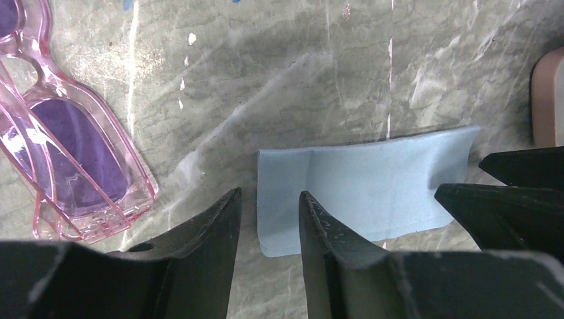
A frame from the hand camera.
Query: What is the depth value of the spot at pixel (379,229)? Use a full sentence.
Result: The spot at pixel (379,229) sits 0.184 metres from the camera.
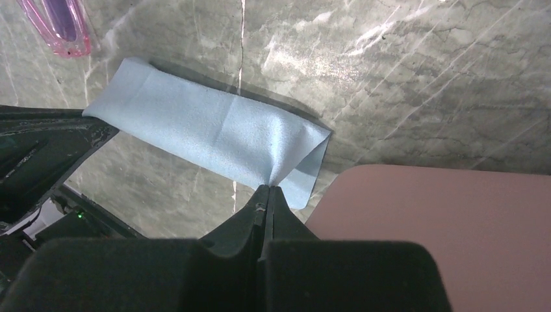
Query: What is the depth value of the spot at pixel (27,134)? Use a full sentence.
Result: The spot at pixel (27,134) sits 0.150 metres from the camera.
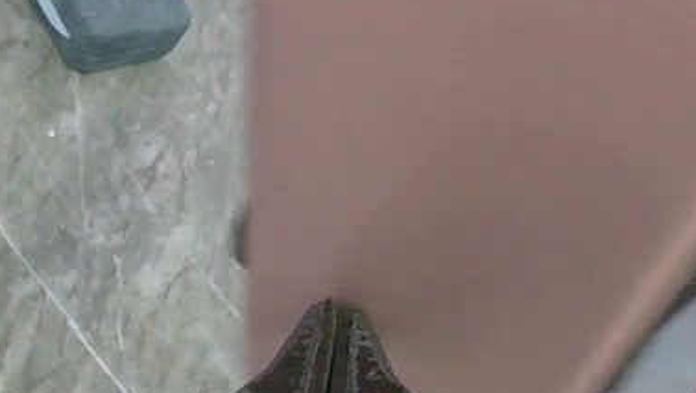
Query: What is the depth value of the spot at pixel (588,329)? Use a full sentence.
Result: The spot at pixel (588,329) sits 0.121 metres from the camera.
